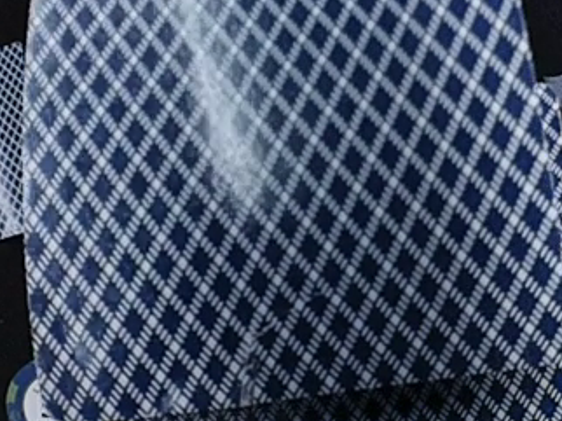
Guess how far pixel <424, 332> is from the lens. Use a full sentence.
The camera sees pixel <424, 332> at a depth of 6.1 cm.
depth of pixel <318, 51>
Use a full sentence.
In this image, the depth of pixel <318, 51> is roughly 6.5 cm.
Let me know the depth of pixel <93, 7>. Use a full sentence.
Pixel <93, 7> has a depth from the camera of 6.7 cm.
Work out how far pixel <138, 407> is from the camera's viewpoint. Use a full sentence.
The z-distance from the camera to pixel <138, 407> is 6.2 cm.
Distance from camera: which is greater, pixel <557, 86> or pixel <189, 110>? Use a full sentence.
Of pixel <557, 86> and pixel <189, 110>, the one sitting further away is pixel <557, 86>.
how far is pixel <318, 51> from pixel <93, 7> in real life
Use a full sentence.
The 3D distance between pixel <93, 7> and pixel <318, 51> comes to 2.8 cm.
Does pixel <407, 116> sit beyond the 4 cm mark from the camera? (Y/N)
Y.
